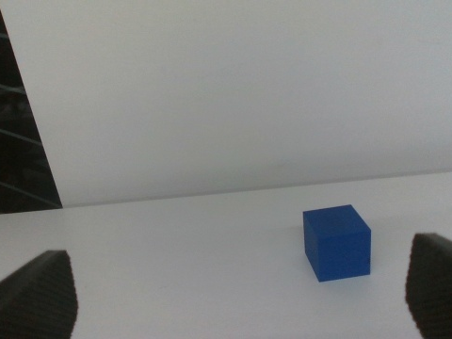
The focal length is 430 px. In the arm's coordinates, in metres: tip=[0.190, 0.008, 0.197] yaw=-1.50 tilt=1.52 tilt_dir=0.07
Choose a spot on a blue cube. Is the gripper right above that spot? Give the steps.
Blue cube: pixel (337, 242)
Going straight down, the gripper lands: below the picture
Gap right in the picture ≈ 0.086 m
Gap up in the picture ≈ 0.229 m
Picture right, in the arm's axes = (cos(yaw), sin(yaw)) = (cos(-1.50), sin(-1.50)) = (0.071, -0.997)
Picture up, in the arm's axes = (-sin(yaw), cos(yaw)) = (0.997, 0.071)
Move = gap right * picture right + gap up * picture up = 0.086 * (0.071, -0.997) + 0.229 * (0.997, 0.071) = (0.234, -0.069) m
Target = tip + move = (0.190, 0.008) + (0.234, -0.069) = (0.424, -0.061) m
Distance to move = sqrt(0.234^2 + (-0.069)^2) = 0.244 m
Lined up (within 0.02 m)? 0.244 >= 0.02, so no
